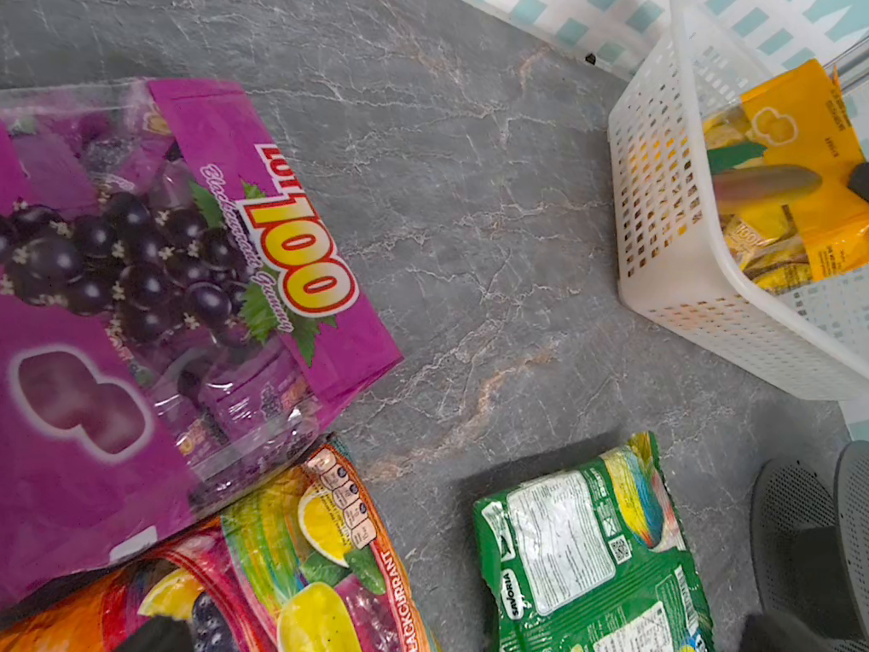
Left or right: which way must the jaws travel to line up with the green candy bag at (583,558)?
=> Right
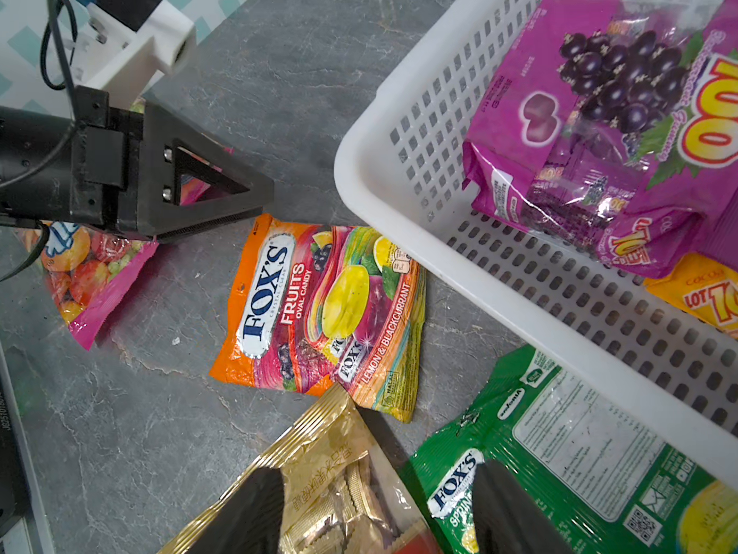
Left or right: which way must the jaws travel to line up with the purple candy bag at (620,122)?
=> Right
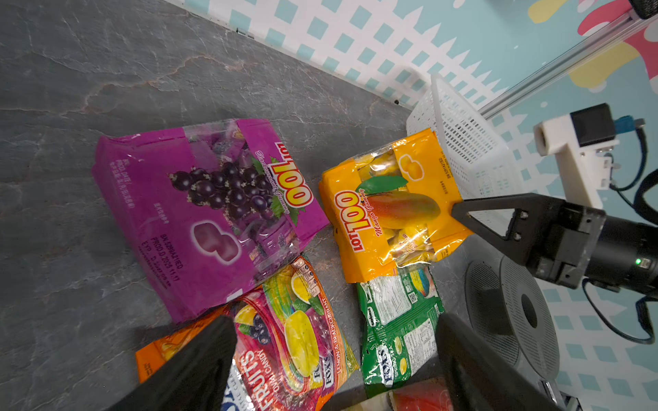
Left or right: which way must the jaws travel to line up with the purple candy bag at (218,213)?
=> Left
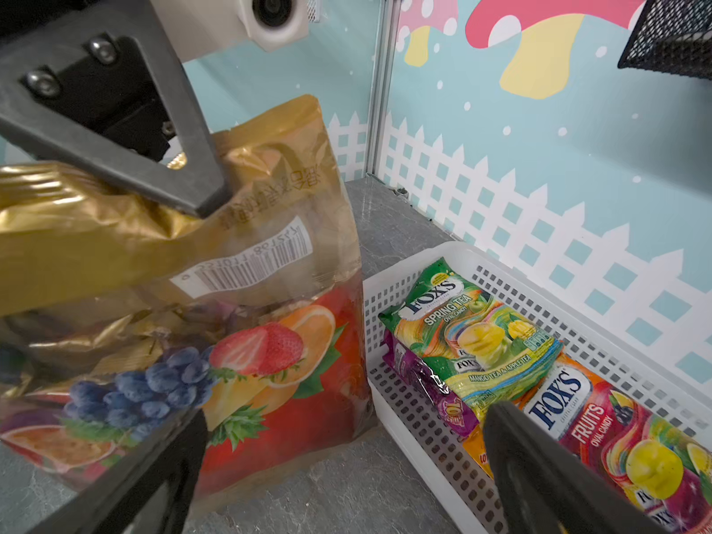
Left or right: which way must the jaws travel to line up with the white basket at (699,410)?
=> Right
